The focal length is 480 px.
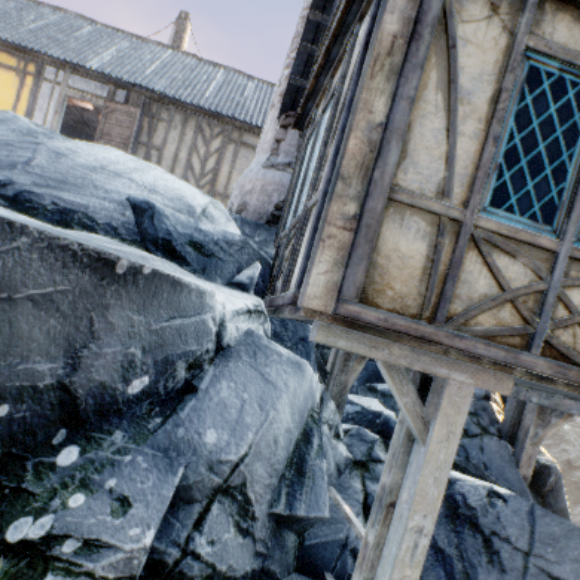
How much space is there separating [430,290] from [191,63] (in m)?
16.9

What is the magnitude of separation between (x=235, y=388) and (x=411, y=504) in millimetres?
1889

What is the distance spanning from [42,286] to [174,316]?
1185mm

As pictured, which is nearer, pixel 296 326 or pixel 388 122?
pixel 388 122

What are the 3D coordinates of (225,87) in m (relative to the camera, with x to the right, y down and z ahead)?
(-2.31, -6.90, 17.34)

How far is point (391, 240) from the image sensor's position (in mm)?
3872

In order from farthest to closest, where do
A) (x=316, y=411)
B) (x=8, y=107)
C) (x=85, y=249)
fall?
(x=8, y=107) > (x=316, y=411) > (x=85, y=249)

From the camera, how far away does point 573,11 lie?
4.22 meters

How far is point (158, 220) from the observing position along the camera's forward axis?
17.3ft

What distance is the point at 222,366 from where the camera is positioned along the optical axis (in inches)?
180

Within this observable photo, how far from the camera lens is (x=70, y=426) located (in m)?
3.42

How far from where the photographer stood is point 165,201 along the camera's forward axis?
602 centimetres

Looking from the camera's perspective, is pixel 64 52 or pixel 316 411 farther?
pixel 64 52

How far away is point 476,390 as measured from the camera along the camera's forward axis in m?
8.52

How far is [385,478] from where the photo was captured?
4541 mm

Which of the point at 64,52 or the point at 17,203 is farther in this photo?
the point at 64,52

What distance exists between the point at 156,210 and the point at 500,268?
138 inches

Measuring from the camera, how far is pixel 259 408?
4.56m

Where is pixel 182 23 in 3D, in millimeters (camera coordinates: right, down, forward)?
(-4776, -11424, 22006)

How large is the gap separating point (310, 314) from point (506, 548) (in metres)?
4.27

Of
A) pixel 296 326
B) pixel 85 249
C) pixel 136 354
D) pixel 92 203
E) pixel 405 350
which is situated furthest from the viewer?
pixel 296 326

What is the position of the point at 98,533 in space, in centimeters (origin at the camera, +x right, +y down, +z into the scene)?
(-134, 170, 307)

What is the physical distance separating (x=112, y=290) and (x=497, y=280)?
302 cm
